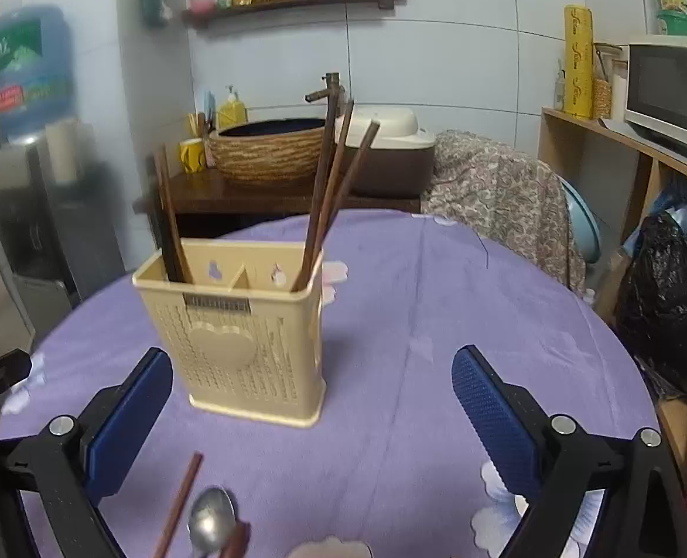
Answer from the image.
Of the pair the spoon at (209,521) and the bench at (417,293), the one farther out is the bench.
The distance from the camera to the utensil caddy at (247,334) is 25.2 cm.
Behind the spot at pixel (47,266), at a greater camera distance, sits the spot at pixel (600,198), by 17.9 cm.
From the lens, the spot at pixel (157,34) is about 84.1 cm away.
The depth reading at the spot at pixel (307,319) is 24.6 cm.
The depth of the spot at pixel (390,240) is 59.4 cm.
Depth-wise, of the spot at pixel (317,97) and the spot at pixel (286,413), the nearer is the spot at pixel (286,413).
